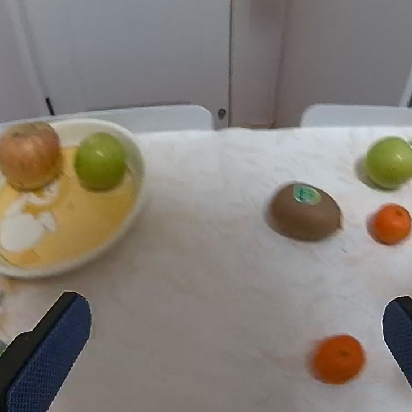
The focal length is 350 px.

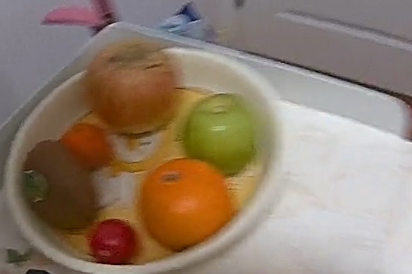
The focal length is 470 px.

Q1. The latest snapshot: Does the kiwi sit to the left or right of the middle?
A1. left

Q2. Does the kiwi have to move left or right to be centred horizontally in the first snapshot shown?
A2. left

